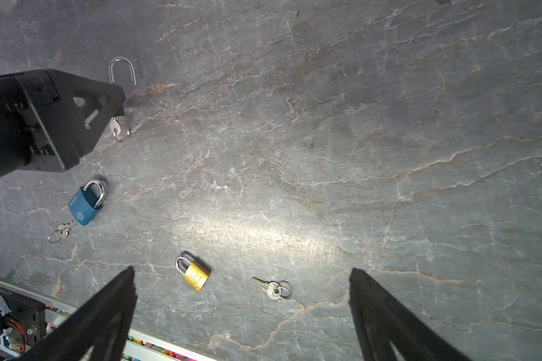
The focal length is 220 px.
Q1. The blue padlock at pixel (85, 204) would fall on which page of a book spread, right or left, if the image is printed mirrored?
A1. right

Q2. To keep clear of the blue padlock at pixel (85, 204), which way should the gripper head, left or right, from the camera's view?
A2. right

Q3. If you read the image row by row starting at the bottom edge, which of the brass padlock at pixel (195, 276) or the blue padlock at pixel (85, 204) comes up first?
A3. the brass padlock

